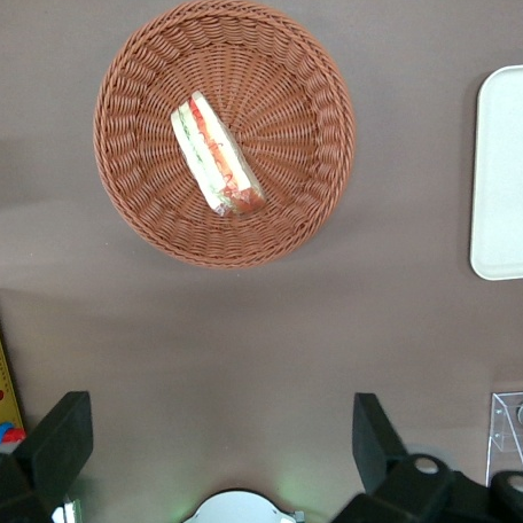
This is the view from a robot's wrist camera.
* **tool tip to the sandwich located at column 216, row 159 along axis:** 12.6 inches
* **fingertips to the basket located at column 290, row 79:** 17.6 inches
* **wrist image vertical delta from the gripper's centerline to the sandwich located at column 216, row 159:** up by 4.0 inches
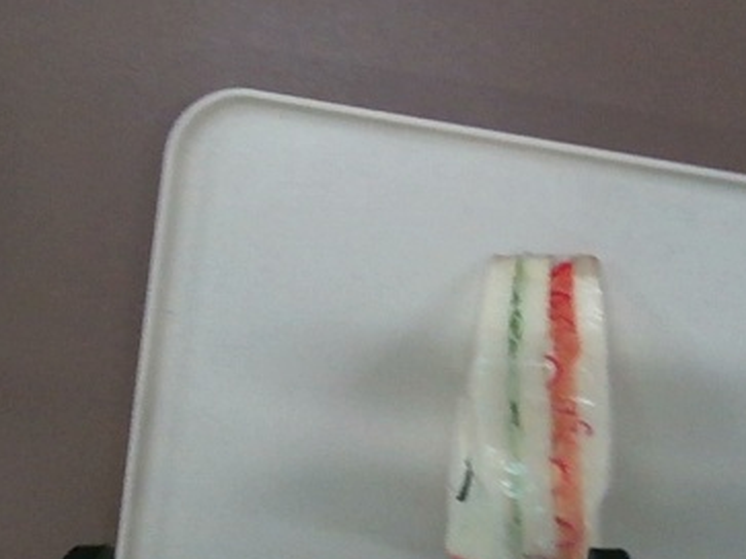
* **tool tip to the sandwich along axis:** 5.9 inches
* **fingertips to the tray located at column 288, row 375:** 8.2 inches
